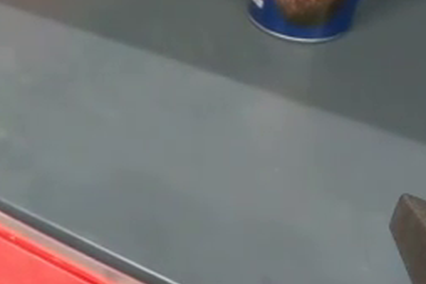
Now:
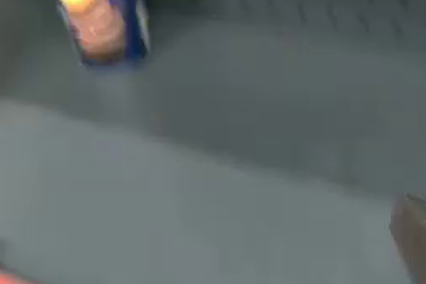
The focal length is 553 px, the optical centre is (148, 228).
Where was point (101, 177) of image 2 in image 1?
[290, 173]
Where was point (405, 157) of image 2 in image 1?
out of view
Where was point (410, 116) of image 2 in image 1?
out of view
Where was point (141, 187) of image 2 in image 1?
[355, 192]
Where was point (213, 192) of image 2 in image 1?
out of view
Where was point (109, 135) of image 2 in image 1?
[287, 119]
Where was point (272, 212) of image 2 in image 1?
out of view
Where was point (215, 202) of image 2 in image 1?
out of view
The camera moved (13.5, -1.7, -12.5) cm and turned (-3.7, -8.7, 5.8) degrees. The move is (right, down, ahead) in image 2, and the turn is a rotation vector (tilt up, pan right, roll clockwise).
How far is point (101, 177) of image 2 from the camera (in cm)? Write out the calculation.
Same point in image 1: (290, 173)
Lens distortion: small
Corrected for the turn = (290, 173) rotated by (3.7, 8.7, -5.8) degrees = (377, 113)
Disparity in x = 377 − 101 = 276 px
Pixels from centre = 377 − 148 = 229 px
Depth = (focal length × move right − pixels from centre × move ahead) ÷ disparity = (553 × 13.5 − 229 × (-12.5)) ÷ 276 = (7465.5 − (-2862.5)) ÷ 276 = 10328 ÷ 276 = 37.4 cm
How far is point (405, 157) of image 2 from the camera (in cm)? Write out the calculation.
Same point in image 1: out of view, so can't triangulate
Depth by eye ≈ 32.8 cm
